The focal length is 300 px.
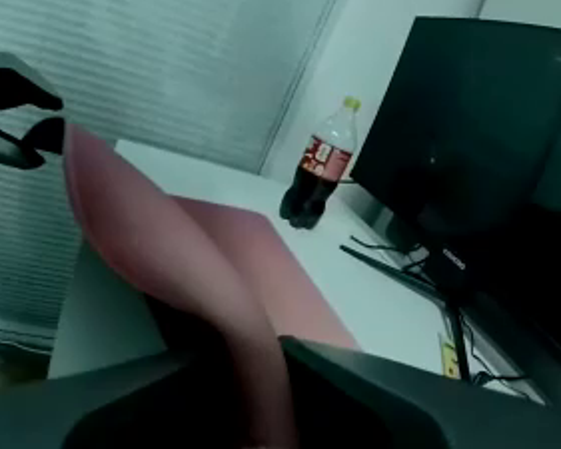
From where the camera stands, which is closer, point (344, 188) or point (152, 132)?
point (152, 132)

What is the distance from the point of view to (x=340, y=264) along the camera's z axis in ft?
1.695

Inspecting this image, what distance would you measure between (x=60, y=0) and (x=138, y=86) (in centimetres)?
24.2

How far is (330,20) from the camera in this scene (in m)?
0.623

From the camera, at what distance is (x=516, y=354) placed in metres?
0.410

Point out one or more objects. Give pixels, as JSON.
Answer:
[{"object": "desk mat", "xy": [196, 262]}]

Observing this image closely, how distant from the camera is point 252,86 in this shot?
0.659m

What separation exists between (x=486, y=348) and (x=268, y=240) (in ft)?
1.349

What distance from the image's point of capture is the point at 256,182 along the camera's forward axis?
2.325 feet

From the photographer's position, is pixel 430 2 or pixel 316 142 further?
pixel 430 2

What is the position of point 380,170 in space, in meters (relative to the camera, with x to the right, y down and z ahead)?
(0.200, -0.106, 0.583)

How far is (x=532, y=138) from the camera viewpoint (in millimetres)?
327

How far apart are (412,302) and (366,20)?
663mm

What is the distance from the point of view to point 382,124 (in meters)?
0.585

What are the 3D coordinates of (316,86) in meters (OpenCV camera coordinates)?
(0.092, -0.343, 0.704)

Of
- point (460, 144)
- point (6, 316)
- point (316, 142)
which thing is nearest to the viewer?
point (460, 144)

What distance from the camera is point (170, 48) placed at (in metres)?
0.549

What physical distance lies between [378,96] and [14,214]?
1.027m
